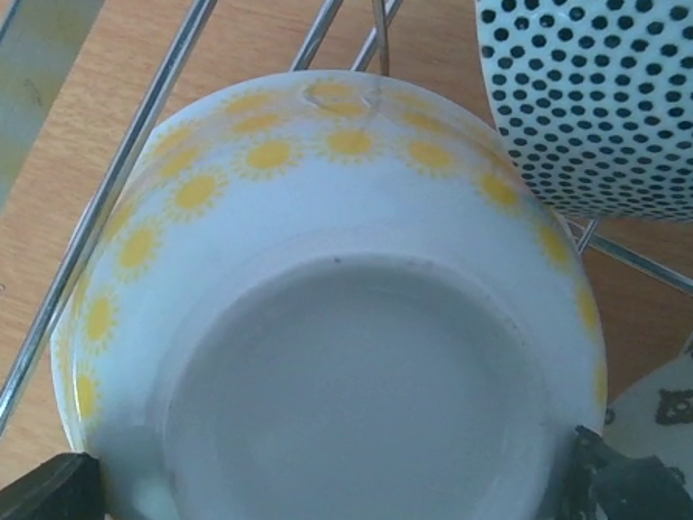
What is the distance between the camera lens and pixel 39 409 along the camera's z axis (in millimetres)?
193

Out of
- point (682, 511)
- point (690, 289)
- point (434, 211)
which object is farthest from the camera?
point (690, 289)

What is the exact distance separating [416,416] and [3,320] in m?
0.167

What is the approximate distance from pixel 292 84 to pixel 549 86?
0.044m

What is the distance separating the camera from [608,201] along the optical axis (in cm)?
10.5

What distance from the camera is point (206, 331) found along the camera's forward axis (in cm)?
8.2

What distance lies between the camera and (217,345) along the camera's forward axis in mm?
83

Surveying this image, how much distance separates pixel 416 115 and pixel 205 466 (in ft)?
0.211

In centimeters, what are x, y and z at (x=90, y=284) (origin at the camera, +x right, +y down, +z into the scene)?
(-4.1, 0.4, 9.5)

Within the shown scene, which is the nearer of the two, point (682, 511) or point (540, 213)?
point (682, 511)

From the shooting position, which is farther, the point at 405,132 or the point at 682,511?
the point at 405,132

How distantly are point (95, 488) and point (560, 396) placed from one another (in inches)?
2.84

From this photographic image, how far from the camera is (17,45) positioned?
0.256 ft

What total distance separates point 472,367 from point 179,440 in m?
0.042

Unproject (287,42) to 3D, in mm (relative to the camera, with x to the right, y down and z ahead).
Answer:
(-18, -67, 189)

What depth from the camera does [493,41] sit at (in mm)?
90

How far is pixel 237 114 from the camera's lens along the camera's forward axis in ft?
0.339

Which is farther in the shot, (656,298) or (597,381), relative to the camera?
(656,298)

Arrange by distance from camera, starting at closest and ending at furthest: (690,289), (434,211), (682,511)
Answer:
(682,511), (434,211), (690,289)

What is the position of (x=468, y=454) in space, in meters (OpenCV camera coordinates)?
(0.018, 0.028, 0.088)

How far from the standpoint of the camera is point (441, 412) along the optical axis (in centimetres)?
8.8

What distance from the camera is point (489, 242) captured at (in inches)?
3.68

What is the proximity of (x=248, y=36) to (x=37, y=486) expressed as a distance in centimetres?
15.3
